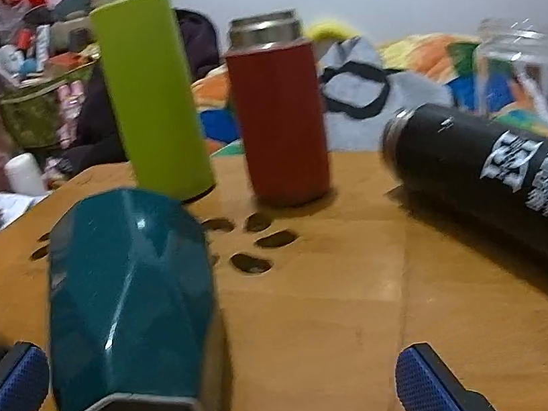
1. If the green bottle @ (144, 60) started tipping sideways toward the red bottle @ (270, 57), which side of the green bottle @ (144, 60), right or left as the camera sees it, would need a brace?
Right
2. To push the red bottle @ (270, 57) away from the green bottle @ (144, 60), which side of the red bottle @ (270, 57) does my hand go on, left or right, from the camera's view?
Left
